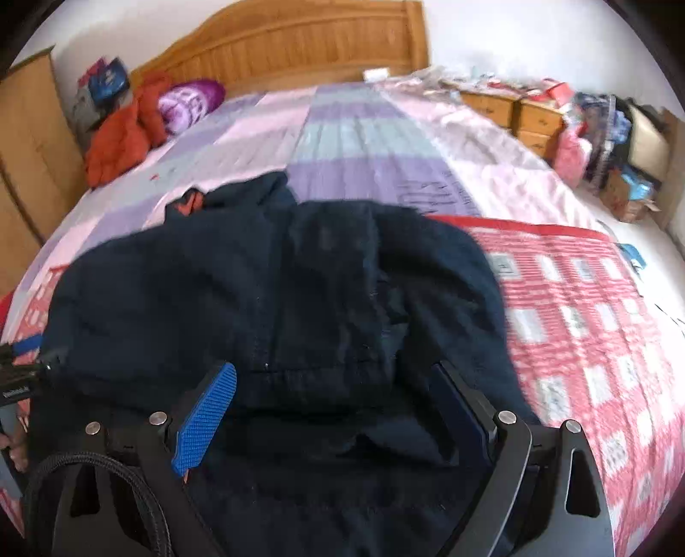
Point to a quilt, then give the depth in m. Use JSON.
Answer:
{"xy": [364, 142], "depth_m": 0.526}

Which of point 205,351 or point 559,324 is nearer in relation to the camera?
point 205,351

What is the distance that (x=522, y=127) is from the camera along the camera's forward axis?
109.9cm

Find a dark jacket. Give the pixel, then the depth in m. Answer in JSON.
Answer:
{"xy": [274, 300], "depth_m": 0.167}

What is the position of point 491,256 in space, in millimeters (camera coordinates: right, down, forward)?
(185, -42, 272)

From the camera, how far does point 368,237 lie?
0.596ft

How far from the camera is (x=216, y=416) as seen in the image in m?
0.09

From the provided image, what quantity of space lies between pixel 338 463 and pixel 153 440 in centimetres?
11.1

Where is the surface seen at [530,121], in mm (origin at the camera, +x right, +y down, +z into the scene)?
(1230, -1070, 1057)

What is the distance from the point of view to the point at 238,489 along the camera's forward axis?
12.5cm

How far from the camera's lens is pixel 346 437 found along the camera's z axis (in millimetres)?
128

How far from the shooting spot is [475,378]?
128 mm

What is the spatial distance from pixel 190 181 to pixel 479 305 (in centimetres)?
65.8

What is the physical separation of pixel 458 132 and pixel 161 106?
1.33m

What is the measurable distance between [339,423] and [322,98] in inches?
49.45

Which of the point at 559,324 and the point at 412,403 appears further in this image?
the point at 559,324

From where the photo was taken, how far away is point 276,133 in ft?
2.17

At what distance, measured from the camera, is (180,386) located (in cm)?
14.3
